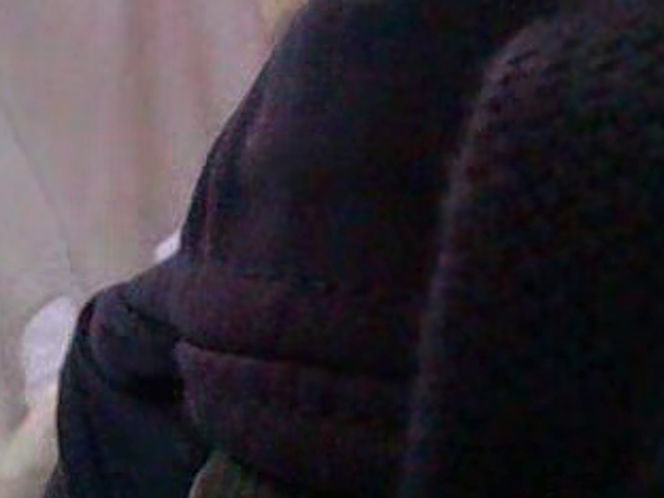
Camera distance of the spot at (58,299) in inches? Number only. 32.6
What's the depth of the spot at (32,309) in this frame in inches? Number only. 32.4
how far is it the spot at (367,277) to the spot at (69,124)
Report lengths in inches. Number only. 27.8
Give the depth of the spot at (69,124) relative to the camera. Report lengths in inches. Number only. 28.4
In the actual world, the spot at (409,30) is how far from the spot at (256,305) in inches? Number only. 0.9
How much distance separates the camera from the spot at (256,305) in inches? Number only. 2.5
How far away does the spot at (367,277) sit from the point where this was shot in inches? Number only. 2.4
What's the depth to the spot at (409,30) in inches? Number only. 2.4
